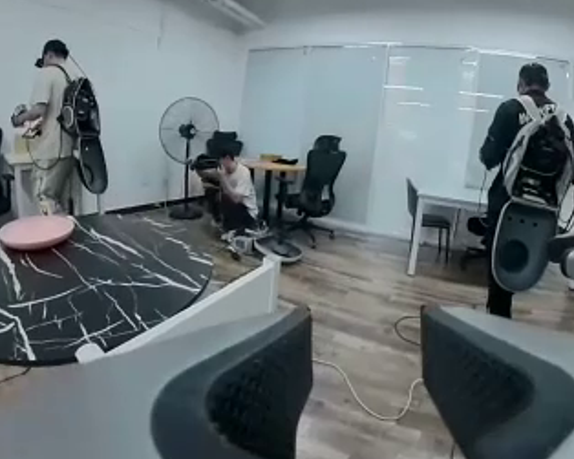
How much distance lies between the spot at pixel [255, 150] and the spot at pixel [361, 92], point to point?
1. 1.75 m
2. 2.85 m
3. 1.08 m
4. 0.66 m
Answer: 1. 1.75 m
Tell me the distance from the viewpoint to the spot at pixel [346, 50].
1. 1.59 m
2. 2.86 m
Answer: 2. 2.86 m
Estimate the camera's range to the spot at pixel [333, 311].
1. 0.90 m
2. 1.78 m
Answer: 2. 1.78 m
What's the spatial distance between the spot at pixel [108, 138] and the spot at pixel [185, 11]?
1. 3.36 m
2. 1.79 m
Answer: 2. 1.79 m
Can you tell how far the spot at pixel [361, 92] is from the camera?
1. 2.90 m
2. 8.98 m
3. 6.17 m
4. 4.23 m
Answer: 1. 2.90 m
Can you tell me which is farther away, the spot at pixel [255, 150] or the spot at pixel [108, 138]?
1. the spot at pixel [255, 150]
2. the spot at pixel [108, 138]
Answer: 1. the spot at pixel [255, 150]
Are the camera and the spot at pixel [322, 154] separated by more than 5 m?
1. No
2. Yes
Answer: 1. No
